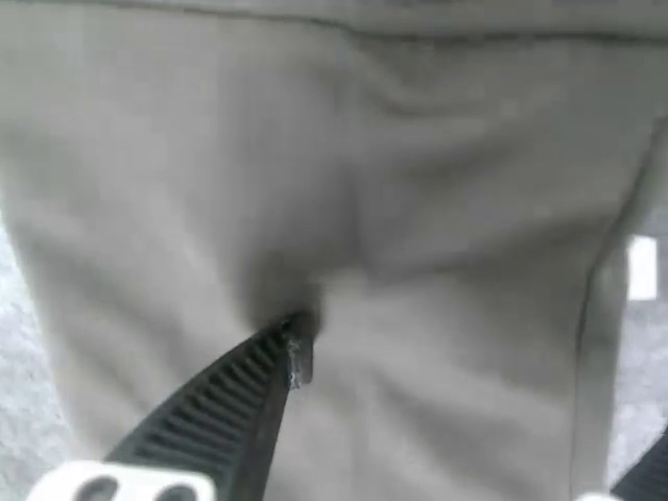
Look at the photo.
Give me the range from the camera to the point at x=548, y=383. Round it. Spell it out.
Twelve centimetres

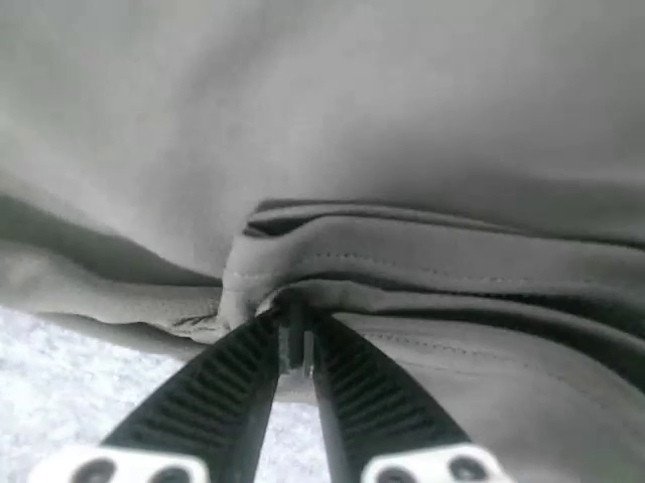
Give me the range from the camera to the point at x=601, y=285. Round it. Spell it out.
Twelve centimetres

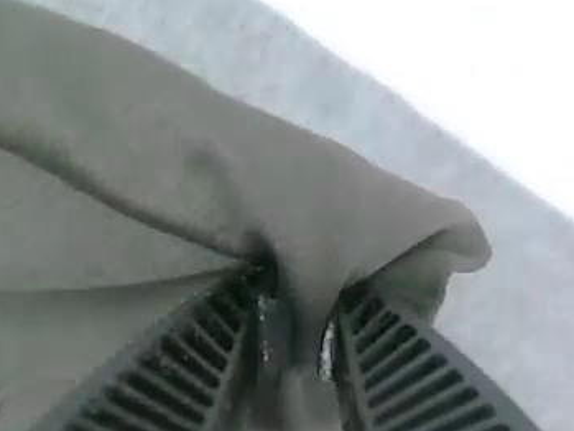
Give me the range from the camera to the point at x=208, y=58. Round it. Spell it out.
Forty-seven centimetres

